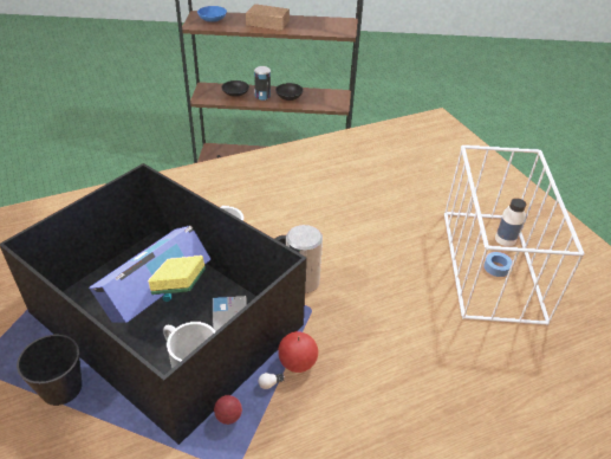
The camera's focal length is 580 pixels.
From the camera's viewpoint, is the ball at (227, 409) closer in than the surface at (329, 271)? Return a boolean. true
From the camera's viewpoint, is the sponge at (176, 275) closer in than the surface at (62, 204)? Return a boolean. true
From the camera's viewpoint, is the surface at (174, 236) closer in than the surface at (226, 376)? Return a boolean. false
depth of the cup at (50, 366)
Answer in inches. approximately 36.3 in
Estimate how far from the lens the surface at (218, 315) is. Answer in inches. approximately 39.5 in
